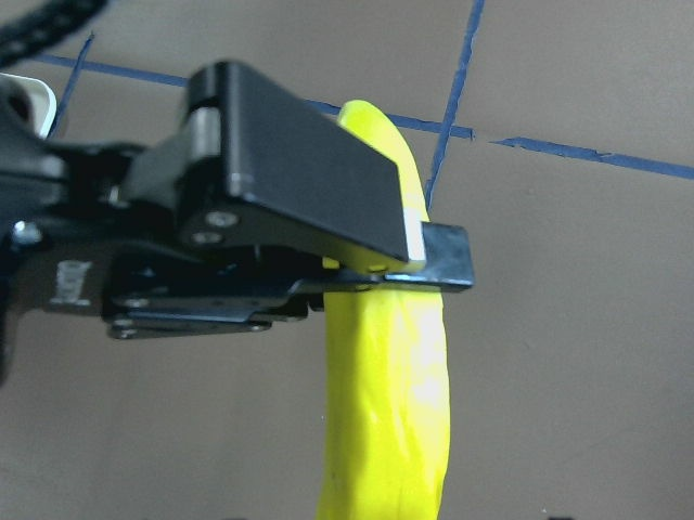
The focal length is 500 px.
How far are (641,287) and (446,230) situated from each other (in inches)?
11.85

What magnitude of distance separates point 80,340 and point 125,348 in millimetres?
48

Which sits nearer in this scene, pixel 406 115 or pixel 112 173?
pixel 112 173

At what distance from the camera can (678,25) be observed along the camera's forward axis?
1.365 ft

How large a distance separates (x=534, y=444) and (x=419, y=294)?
0.282 metres

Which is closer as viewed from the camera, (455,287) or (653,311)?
(455,287)

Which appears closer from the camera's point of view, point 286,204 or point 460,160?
point 286,204

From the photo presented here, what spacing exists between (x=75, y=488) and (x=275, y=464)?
0.610 ft

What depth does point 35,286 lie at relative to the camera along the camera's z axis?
0.388ft

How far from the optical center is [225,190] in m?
0.090

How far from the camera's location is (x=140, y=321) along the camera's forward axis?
0.459 ft

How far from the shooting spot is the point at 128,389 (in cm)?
44.7

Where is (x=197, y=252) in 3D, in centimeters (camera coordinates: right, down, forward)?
(-3.5, -0.1, 11.8)

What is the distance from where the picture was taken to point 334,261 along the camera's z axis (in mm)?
134

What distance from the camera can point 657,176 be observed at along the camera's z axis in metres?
0.396

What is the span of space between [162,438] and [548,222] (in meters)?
0.372

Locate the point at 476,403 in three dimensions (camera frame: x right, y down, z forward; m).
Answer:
(0.099, 0.113, 0.388)

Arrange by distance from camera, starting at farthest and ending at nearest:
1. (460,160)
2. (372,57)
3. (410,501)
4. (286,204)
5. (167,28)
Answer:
(167,28)
(372,57)
(460,160)
(410,501)
(286,204)

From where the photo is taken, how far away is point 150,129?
49.9 centimetres

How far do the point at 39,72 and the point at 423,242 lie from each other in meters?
0.571

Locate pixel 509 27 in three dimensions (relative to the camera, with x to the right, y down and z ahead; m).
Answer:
(0.143, -0.205, 0.445)

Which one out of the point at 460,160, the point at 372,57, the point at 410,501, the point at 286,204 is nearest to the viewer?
the point at 286,204

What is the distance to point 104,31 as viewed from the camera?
1.760 ft
